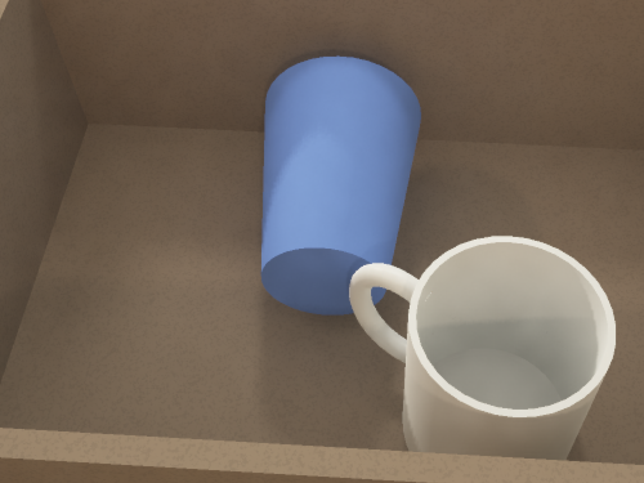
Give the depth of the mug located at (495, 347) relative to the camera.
17.2 in
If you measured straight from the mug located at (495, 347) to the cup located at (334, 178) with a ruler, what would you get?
4.6 in
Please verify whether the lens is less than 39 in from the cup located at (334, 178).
yes
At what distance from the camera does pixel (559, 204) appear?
19.4 in
